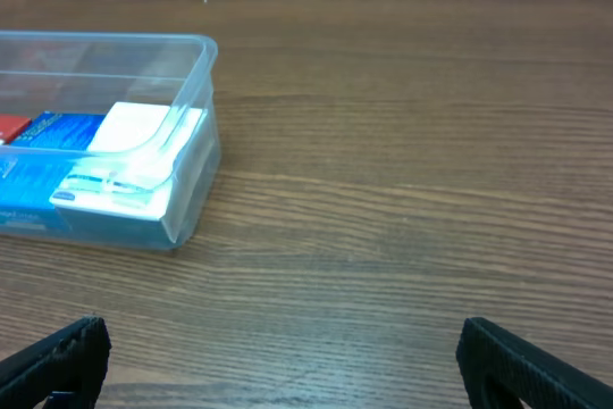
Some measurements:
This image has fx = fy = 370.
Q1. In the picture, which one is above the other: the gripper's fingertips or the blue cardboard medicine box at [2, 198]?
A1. The blue cardboard medicine box at [2, 198] appears above the gripper's fingertips in the picture.

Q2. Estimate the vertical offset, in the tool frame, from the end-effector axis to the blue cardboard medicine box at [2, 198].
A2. The gripper should go 30 mm down.

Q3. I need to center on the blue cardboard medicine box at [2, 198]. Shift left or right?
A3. Hmm, left.

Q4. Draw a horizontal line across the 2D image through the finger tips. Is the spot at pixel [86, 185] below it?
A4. No.

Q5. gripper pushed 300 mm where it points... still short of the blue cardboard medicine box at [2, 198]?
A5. No.

